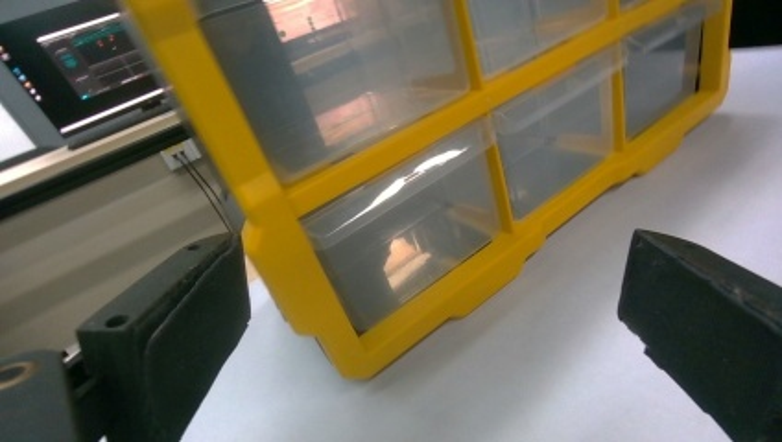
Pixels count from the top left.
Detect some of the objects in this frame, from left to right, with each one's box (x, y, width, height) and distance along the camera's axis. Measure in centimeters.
- black computer monitor: [0, 2, 164, 138], 132.8 cm
- yellow storage drawer cabinet: [124, 0, 608, 378], 19.7 cm

